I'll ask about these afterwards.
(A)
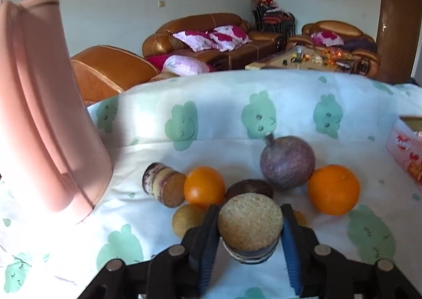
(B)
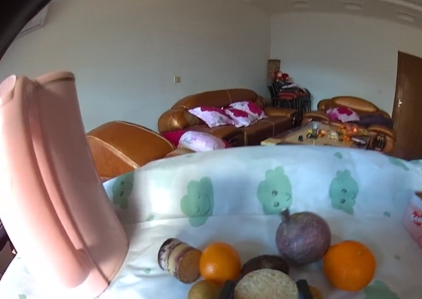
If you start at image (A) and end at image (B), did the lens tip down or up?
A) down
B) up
B
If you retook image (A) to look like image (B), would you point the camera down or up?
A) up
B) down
A
